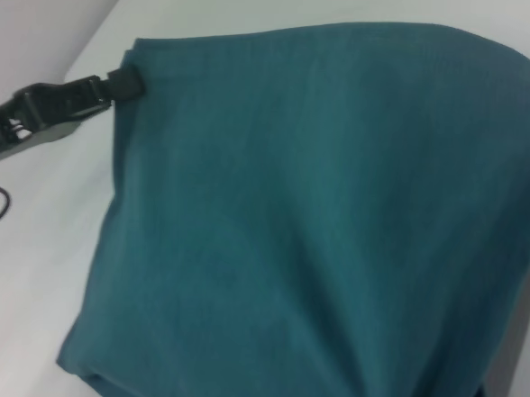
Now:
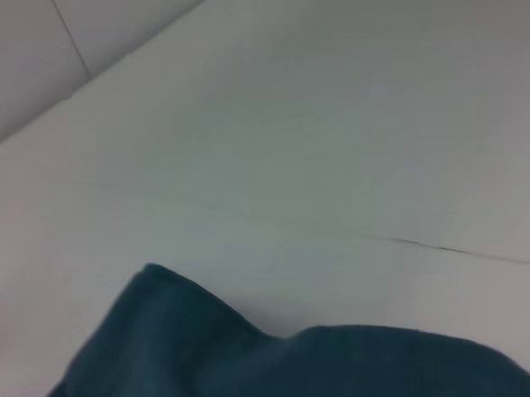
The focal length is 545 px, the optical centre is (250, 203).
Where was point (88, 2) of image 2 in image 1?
out of view
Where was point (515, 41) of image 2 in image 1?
out of view
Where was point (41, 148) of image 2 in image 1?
[107, 53]
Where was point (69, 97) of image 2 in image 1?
[119, 6]
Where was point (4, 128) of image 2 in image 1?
[76, 49]
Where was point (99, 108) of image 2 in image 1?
[143, 3]
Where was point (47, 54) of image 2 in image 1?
out of view
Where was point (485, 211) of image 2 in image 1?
out of view
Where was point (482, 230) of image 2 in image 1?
out of view
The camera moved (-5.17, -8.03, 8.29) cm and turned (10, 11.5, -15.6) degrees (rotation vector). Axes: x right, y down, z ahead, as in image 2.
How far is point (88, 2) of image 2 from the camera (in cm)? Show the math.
In image 1: out of view, so can't triangulate
Depth by eye ≈ 81.2 cm
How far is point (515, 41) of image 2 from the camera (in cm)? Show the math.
In image 1: out of view, so can't triangulate
Depth by eye ≈ 53.5 cm
